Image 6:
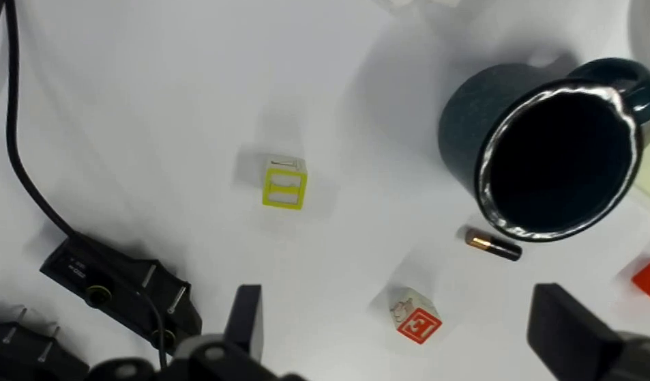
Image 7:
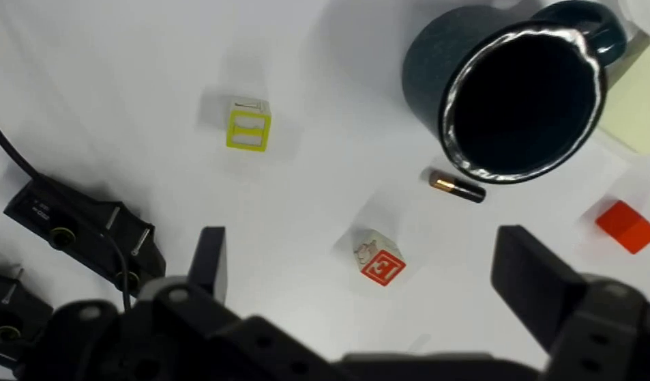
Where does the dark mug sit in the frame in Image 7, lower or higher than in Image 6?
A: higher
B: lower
A

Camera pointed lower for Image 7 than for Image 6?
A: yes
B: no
A

